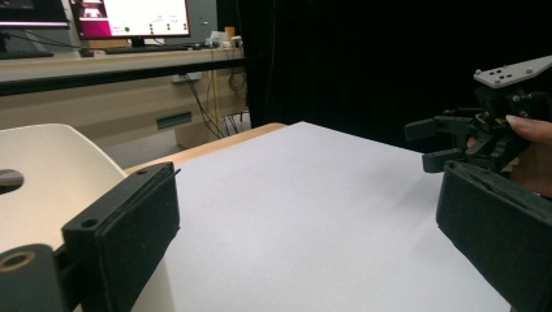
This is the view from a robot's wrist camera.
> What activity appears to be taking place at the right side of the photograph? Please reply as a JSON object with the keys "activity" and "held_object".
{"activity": "a person is holding a device over or beside the table", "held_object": "a black mechanical gripper-like device with a perforated light-coloured plate"}
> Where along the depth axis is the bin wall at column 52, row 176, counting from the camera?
approx. 11.4 inches
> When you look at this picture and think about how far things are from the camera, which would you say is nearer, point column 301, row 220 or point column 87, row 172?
point column 87, row 172
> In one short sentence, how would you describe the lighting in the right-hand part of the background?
The right-hand part of the background is very dark, almost black.
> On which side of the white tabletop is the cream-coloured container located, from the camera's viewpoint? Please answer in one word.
Left
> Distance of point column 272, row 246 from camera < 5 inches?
no
